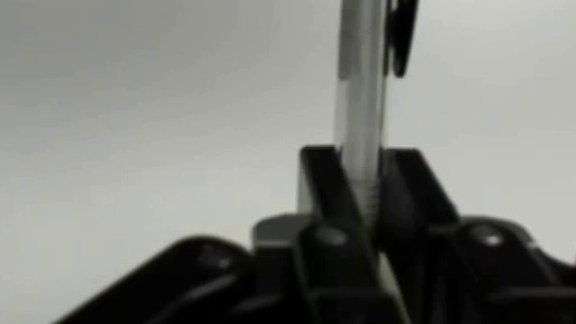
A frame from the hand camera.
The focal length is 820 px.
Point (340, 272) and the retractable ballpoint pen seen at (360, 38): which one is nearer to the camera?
That would be point (340, 272).
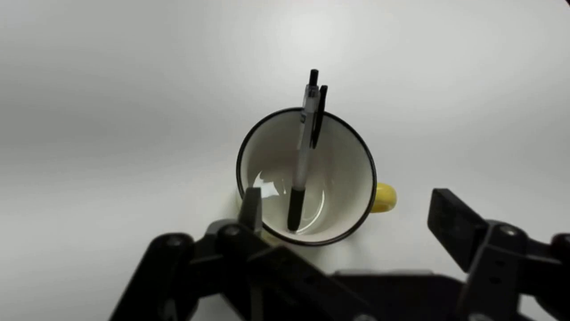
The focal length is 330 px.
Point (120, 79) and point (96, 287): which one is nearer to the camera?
That would be point (96, 287).
